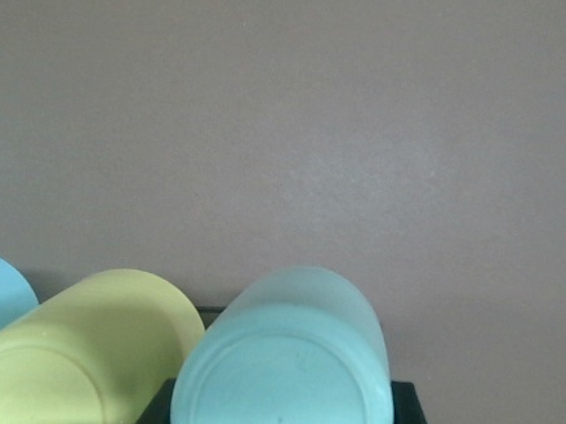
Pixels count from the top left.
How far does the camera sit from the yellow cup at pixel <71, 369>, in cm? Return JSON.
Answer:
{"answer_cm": 15.8}
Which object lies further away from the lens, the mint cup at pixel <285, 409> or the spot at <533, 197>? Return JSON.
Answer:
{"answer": "spot at <533, 197>"}
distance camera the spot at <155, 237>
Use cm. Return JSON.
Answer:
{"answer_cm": 32.6}
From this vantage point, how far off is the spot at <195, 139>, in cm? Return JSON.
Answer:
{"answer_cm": 33.0}
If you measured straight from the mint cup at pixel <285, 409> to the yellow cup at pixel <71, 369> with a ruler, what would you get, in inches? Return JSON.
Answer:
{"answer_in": 3.0}
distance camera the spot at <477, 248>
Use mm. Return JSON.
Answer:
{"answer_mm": 322}
